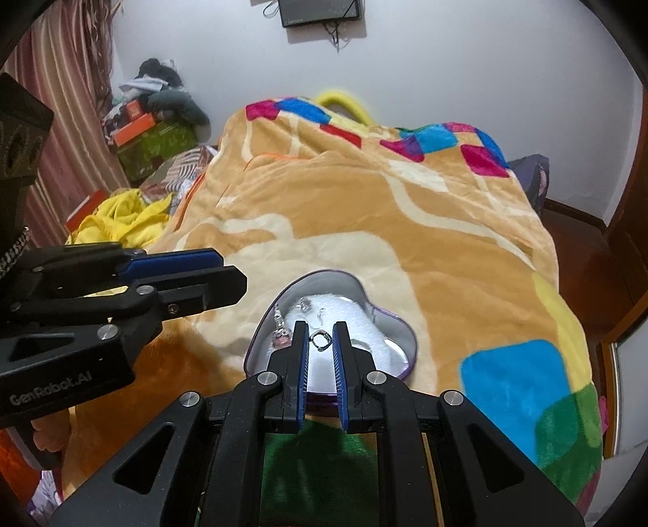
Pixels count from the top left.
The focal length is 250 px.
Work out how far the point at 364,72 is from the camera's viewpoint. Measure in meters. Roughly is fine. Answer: approximately 0.97 m
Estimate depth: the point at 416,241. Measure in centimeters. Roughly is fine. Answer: approximately 22 cm
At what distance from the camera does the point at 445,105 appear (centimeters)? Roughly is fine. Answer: approximately 95 cm
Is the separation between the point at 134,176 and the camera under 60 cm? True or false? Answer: false
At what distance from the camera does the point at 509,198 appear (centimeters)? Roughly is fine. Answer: approximately 39 cm
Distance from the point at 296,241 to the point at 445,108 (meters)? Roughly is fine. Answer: approximately 1.28 m
